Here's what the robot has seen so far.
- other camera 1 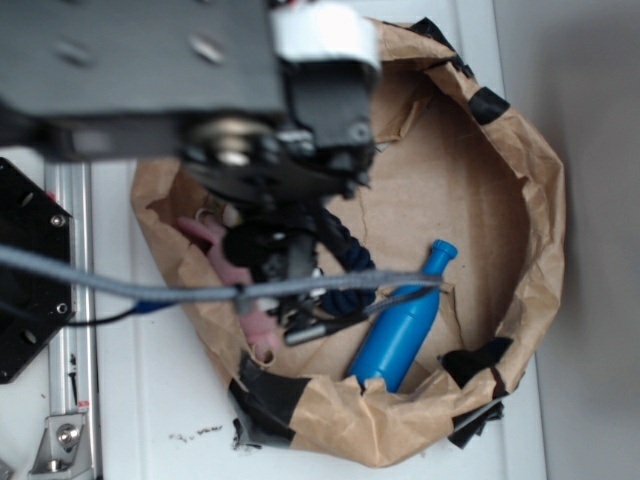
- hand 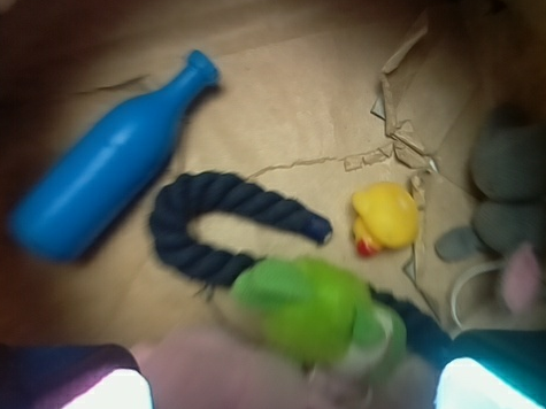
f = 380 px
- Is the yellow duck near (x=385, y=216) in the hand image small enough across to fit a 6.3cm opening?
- yes
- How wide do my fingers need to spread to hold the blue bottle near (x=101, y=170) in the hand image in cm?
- 3.4cm
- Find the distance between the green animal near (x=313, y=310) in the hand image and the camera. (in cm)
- 14.3cm
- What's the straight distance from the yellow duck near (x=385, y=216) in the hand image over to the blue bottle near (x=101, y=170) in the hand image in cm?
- 12.9cm
